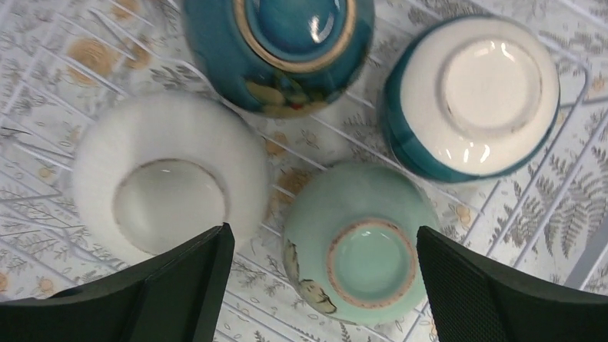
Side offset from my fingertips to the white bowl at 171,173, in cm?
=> About 7.5 cm left, I think.
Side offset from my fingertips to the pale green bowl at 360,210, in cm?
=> About 2.2 cm right, I think.
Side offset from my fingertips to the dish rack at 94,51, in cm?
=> About 19.7 cm left, I think.
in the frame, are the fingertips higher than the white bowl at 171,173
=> No.
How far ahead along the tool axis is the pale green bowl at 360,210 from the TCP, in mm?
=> 32 mm more.
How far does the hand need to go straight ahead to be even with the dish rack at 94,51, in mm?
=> 186 mm forward.
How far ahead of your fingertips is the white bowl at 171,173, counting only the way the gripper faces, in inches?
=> 1.1 in more.
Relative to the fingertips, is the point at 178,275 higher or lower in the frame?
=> In the frame, the point at 178,275 appears lower than the fingertips.
